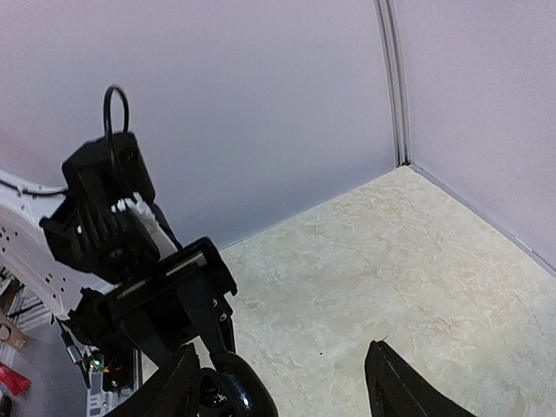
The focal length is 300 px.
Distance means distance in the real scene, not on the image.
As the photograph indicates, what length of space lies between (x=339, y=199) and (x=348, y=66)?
0.978 ft

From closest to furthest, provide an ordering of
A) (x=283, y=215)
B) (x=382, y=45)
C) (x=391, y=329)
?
(x=391, y=329)
(x=382, y=45)
(x=283, y=215)

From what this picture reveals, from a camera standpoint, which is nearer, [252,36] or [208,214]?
[252,36]

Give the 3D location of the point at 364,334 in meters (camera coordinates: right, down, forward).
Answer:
(0.126, 0.188, 0.401)

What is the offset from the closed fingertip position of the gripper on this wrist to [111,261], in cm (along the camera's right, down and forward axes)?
(-8.5, -2.5, 3.7)

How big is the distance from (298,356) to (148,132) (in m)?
0.472

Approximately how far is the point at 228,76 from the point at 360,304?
464mm

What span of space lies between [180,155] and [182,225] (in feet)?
0.535

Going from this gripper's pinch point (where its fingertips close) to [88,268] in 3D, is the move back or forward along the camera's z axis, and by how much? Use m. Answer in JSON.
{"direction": "forward", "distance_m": 0.030}

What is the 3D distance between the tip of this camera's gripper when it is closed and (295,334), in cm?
37.2

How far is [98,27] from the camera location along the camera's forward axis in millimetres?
384

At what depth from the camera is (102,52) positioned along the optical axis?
0.410 meters

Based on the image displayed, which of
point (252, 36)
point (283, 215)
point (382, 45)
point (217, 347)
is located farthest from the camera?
point (283, 215)

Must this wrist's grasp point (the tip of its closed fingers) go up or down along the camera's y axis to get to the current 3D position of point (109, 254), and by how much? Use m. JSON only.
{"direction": "up", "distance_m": 0.030}

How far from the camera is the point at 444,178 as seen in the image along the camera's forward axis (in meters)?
0.609

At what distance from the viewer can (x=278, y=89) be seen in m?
0.558

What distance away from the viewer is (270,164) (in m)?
0.639

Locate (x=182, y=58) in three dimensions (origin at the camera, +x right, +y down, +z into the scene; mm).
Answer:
(-174, -268, 469)

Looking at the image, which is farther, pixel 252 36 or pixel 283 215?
pixel 283 215

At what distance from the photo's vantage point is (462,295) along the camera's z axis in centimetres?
39.1

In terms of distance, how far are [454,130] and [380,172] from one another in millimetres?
261

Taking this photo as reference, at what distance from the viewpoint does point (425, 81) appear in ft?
1.736

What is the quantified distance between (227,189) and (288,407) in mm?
445

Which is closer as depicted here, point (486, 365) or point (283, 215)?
point (486, 365)

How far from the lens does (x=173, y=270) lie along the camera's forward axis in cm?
19.0

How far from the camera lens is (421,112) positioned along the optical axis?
0.590 m

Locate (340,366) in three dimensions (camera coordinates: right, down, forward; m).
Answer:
(0.087, 0.225, 0.373)
